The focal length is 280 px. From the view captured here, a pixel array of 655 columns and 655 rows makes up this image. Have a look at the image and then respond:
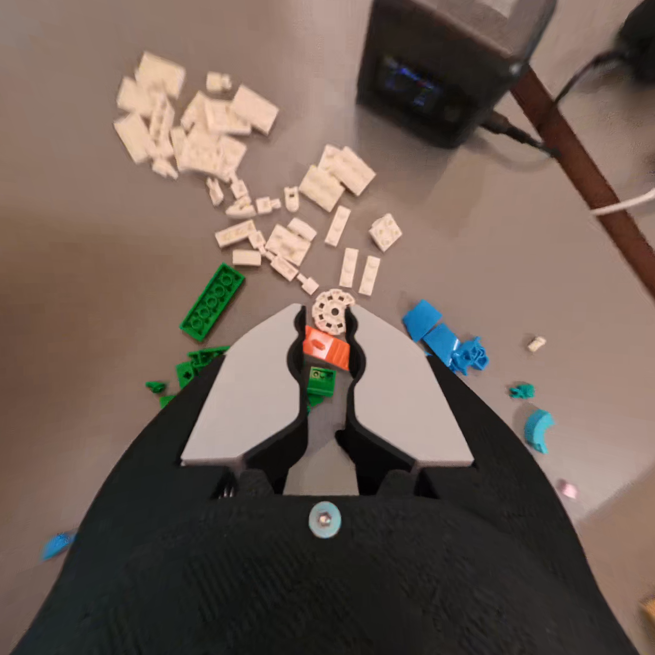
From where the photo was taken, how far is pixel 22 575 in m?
0.176

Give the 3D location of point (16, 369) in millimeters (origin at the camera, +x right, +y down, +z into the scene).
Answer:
(-191, 26, 171)

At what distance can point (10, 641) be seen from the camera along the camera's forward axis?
17.7 cm

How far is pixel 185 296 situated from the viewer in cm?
17.4

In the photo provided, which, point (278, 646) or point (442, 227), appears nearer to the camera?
point (278, 646)

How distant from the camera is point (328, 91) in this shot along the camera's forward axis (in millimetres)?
173

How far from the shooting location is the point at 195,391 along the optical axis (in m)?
0.081

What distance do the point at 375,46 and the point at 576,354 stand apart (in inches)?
8.52

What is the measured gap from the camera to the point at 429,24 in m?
0.118

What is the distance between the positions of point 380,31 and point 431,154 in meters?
0.070

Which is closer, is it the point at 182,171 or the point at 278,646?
the point at 278,646

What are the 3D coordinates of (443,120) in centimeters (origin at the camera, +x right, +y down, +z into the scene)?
(6.4, -11.5, 15.5)

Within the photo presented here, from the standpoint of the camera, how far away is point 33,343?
17.1cm

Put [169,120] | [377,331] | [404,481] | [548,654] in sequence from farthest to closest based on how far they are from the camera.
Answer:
[169,120] → [377,331] → [404,481] → [548,654]

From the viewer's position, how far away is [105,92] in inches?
6.57

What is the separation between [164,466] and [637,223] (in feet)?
0.947

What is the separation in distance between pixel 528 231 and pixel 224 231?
0.637 ft

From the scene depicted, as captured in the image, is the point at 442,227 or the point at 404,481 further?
the point at 442,227

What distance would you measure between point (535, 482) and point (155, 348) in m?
0.192

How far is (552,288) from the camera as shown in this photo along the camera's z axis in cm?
18.4

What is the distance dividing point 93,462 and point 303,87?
268 mm

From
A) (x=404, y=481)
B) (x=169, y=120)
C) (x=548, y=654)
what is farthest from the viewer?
(x=169, y=120)

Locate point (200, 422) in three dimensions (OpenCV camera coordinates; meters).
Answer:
(-0.033, 0.025, 0.072)
